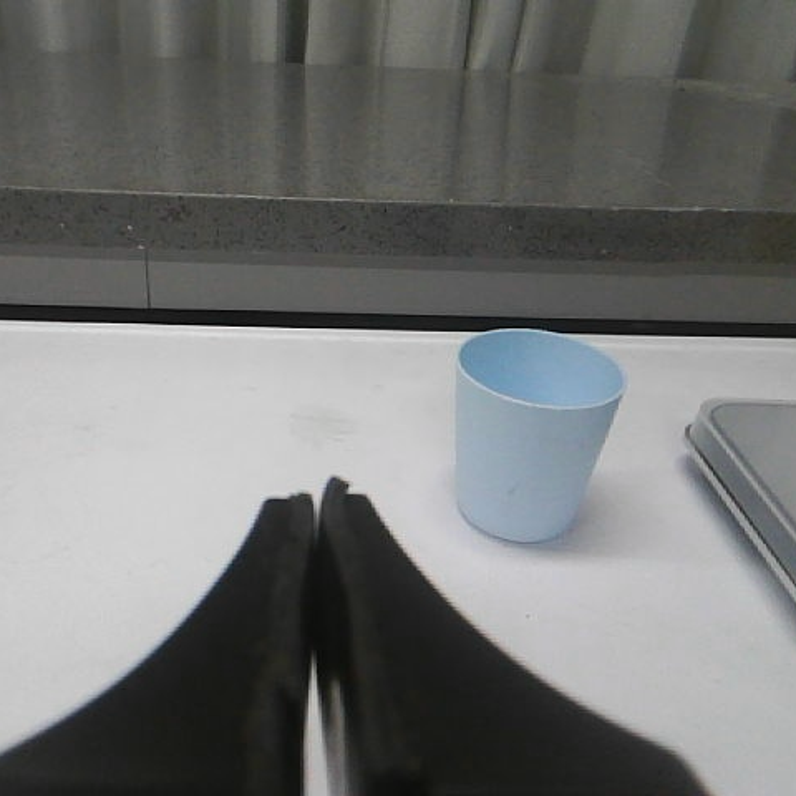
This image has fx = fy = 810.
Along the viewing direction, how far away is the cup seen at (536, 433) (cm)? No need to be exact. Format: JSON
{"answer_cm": 35}
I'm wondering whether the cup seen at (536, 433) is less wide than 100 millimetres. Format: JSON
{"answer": true}
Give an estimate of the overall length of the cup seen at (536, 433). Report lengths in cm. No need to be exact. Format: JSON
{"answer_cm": 10}
